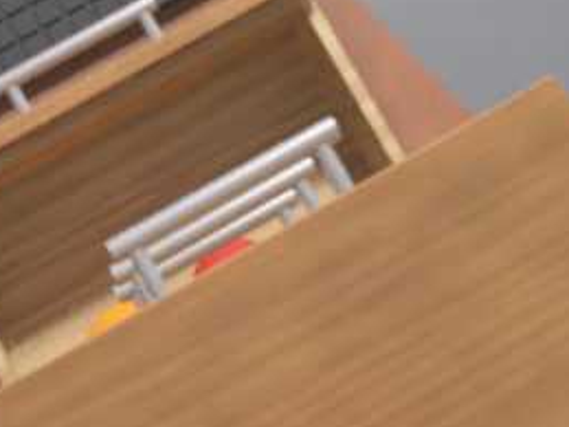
Q: I wonder if the spot at pixel column 414, row 34 is further away from the camera than the spot at pixel column 359, row 166. Yes or no?
A: Yes.
Q: quick q: the spot at pixel column 288, row 80 under 2 feet from the cam? Yes or no?
A: No.
Q: From where the camera is, is the spot at pixel column 148, row 408 the more distant one compared to the spot at pixel column 82, row 274? Yes or no?
A: No.
Q: How far off is the spot at pixel column 82, row 274 from the spot at pixel column 288, row 80?
A: Approx. 0.6 feet.
Q: What is the distance between the camera and the spot at pixel column 7, row 199?
A: Approx. 4.0 feet.
Q: depth from camera for the spot at pixel column 280, row 67
A: Approx. 4.0 feet.
Q: Measure how far the spot at pixel column 414, row 34 and the spot at pixel column 280, row 67 are from each other.
A: Approx. 3.4 feet.
